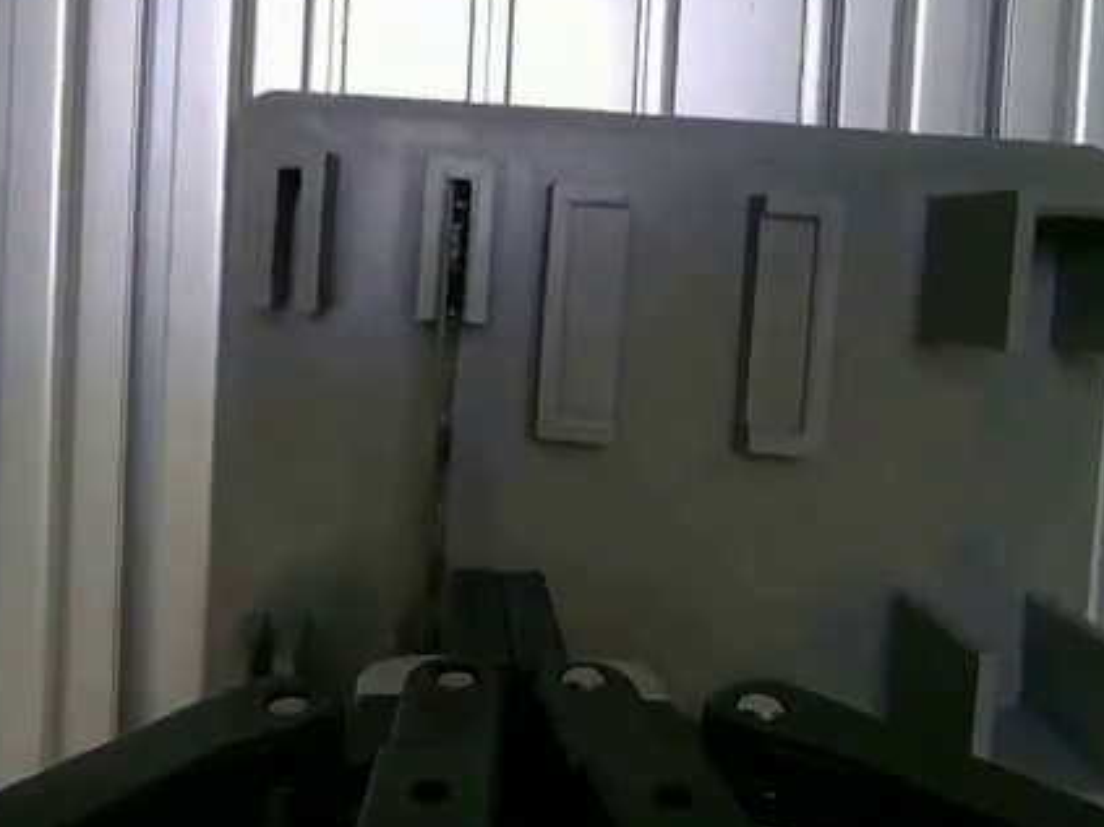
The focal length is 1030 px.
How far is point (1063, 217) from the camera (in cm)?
21.2
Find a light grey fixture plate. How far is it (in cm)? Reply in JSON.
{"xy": [713, 431], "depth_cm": 23.9}
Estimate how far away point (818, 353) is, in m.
0.229
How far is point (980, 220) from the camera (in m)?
0.213
